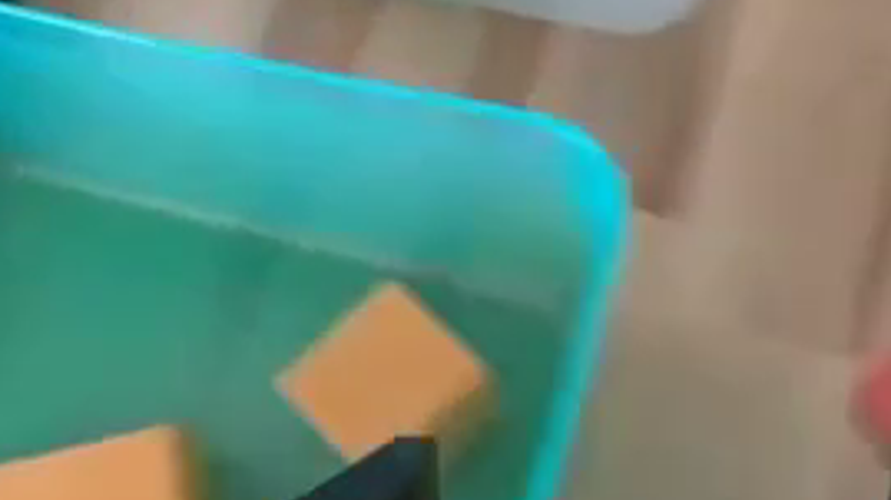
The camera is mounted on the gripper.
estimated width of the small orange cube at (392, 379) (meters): 0.034
